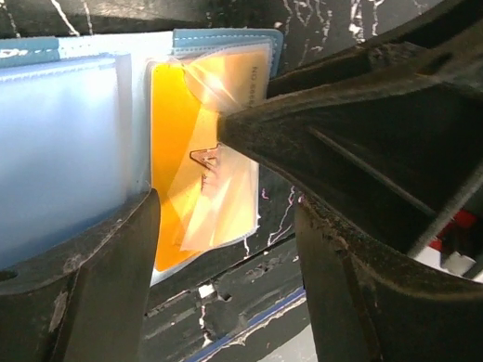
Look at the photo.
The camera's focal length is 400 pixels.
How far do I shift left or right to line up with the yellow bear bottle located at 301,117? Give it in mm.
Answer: Not in frame
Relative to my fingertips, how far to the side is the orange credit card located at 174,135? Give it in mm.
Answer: left by 19
